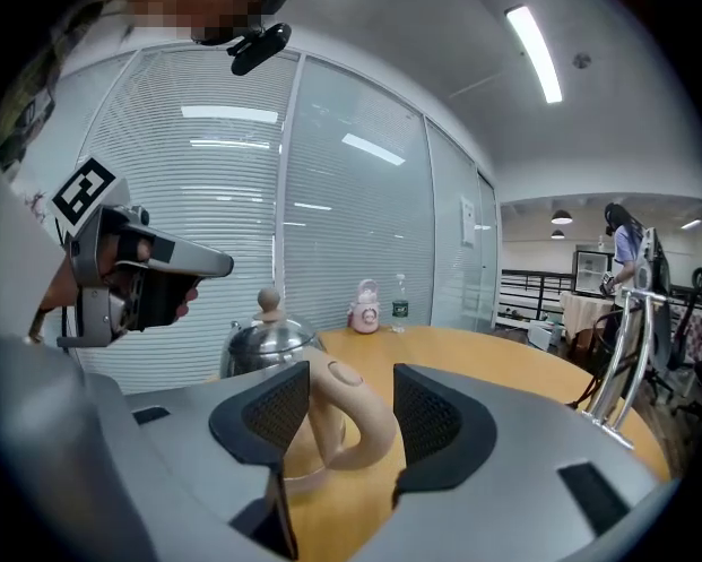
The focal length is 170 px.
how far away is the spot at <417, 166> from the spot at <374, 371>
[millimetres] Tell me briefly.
Somewhere around 1295 mm.
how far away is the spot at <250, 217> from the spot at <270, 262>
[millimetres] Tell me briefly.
Somewhere around 199 mm.
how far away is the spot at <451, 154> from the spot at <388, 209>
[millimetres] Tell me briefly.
Somewhere around 1196 mm.
